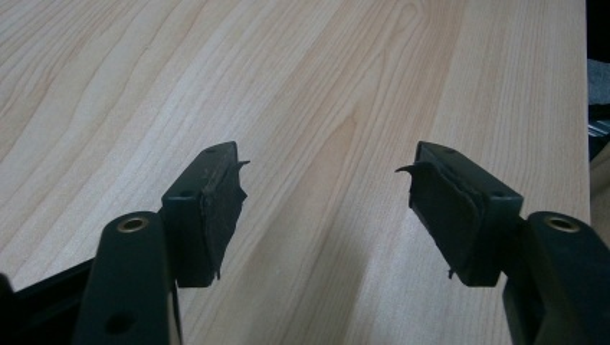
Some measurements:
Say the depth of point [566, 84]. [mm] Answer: 188 millimetres
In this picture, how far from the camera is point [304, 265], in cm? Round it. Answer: 12 centimetres
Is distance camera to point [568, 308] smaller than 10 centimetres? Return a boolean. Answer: true
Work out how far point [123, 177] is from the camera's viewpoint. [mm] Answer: 129 millimetres
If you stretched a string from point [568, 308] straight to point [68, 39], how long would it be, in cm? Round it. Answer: 22 centimetres
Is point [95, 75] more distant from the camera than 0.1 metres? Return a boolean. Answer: true
